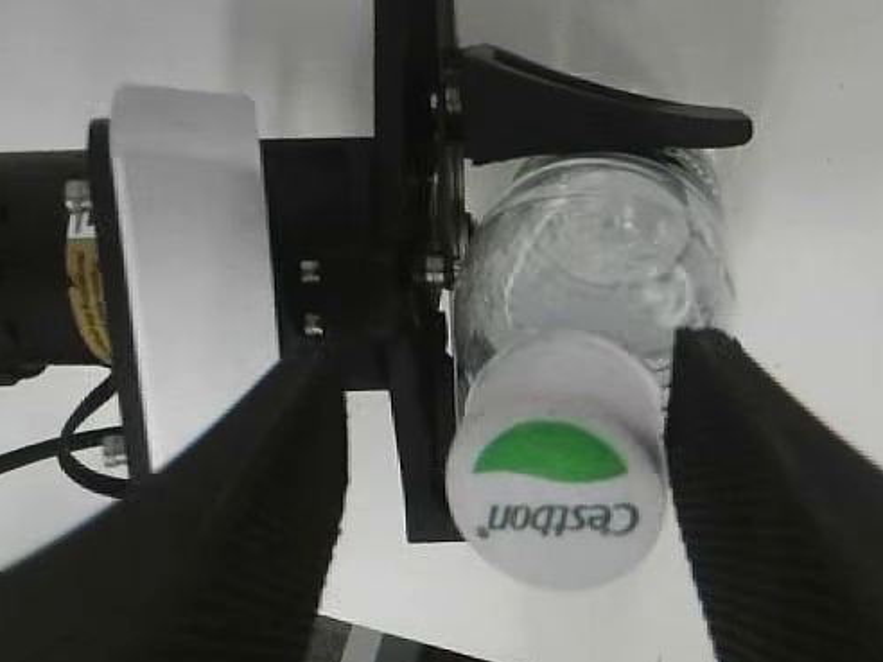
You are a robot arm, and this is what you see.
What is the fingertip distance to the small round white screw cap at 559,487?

1.5 centimeters.

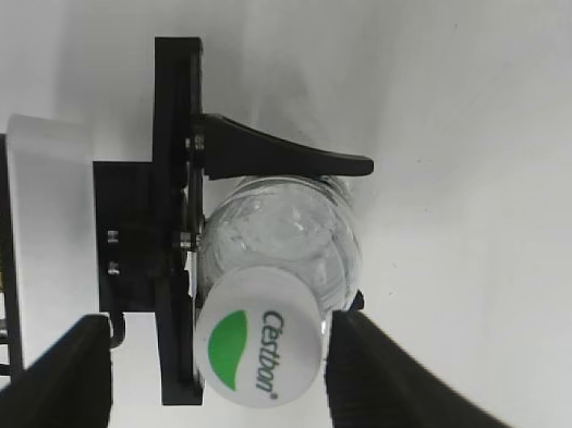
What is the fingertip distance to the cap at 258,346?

1.2 centimeters.

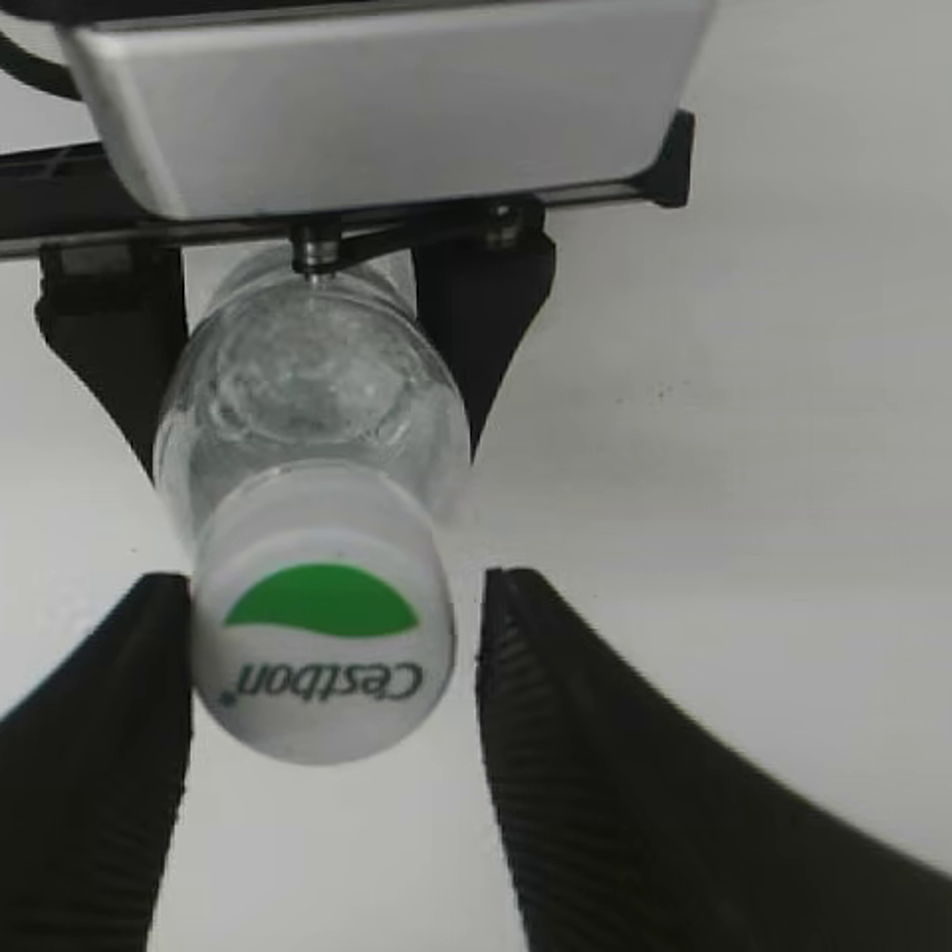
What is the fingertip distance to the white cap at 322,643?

1.1 centimeters.

